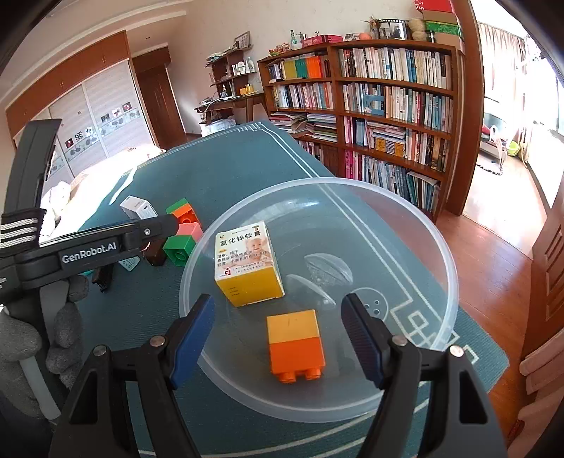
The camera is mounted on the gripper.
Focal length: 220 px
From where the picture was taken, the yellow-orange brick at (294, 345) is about 12 cm away.
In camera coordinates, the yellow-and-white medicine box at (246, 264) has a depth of 15 cm.
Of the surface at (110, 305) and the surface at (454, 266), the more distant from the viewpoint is the surface at (110, 305).
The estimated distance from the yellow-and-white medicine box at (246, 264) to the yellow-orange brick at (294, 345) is 7 cm.
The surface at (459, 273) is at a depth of 83 cm.
